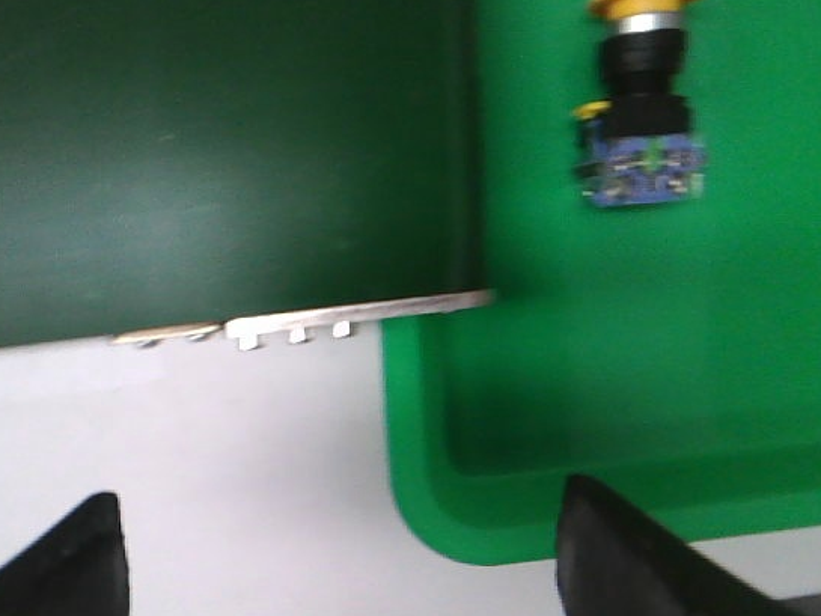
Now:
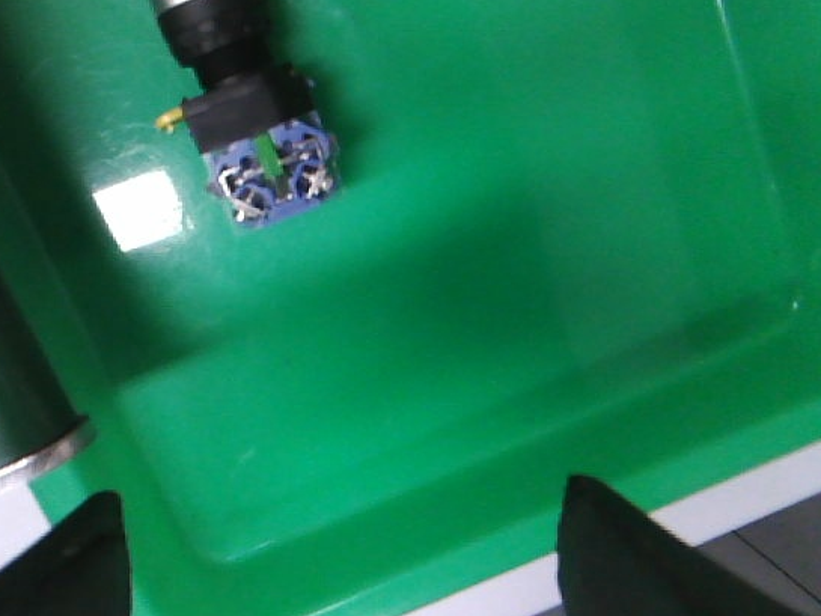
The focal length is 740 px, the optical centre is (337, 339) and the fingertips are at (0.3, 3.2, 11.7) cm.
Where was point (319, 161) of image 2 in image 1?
[687, 170]
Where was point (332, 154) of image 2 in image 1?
[700, 167]
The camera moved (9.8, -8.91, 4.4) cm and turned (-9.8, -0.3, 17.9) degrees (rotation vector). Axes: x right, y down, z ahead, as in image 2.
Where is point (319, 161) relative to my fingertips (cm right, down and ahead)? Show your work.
Same point in image 1: (687, 170)
Lens distortion: small
With the camera's turn undone = (687, 170) rotated by (9.8, 0.3, -17.9) degrees = (622, -79)
Shift in x = 622 - 319 = 303 px
Pixels from centre = 622 - 337 = 285 px
Depth = (focal length × move right - pixels from centre × move ahead) / shift = (740 × 9.8 - 285 × 4.4) / 303 = (7252 - 1254) / 303 = 5998 / 303 = 19.8 cm
Right of the camera = (x - centre x) × depth / focal length = (319 - 337) × 19.8 / 740 = -0.5 cm
Down from the camera = (y - centre y) × depth / focal length = (161 - 339) × 19.8 / 740 = -4.8 cm
From the fingertips = (right, down, depth) - fingertips = (-0.5, -4.8, 19.8) - (0.3, 3.2, 11.7) = (-0.8, -8.0, 8.1) cm
If I closed now, would that point be between the fingertips? no
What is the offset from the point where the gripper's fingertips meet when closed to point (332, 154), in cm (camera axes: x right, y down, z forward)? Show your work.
Same point in image 1: (700, 167)
Lens distortion: small
With the camera's turn undone = (700, 167) rotated by (9.8, 0.3, -17.9) degrees = (634, -87)
Shift in x = 634 - 332 = 302 px
Pixels from centre = 634 - 337 = 297 px
Depth = (focal length × move right - pixels from centre × move ahead) / shift = (740 × 9.8 - 297 × 4.4) / 302 = (7252 - 1306.8) / 302 = 5945.2 / 302 = 19.7 cm
Right of the camera = (x - centre x) × depth / focal length = (332 - 337) × 19.7 / 740 = -0.1 cm
Down from the camera = (y - centre y) × depth / focal length = (154 - 339) × 19.7 / 740 = -4.9 cm
From the fingertips = (right, down, depth) - fingertips = (-0.1, -4.9, 19.7) - (0.3, 3.2, 11.7) = (-0.4, -8.1, 8.0) cm
If I closed now, would that point be between the fingertips? no
